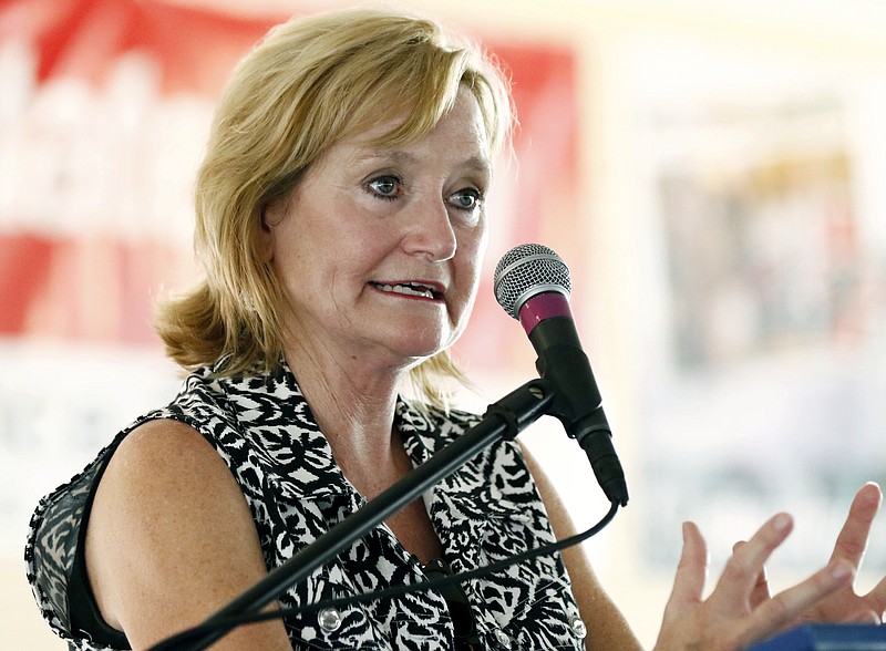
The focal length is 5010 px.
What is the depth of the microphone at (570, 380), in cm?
321.7
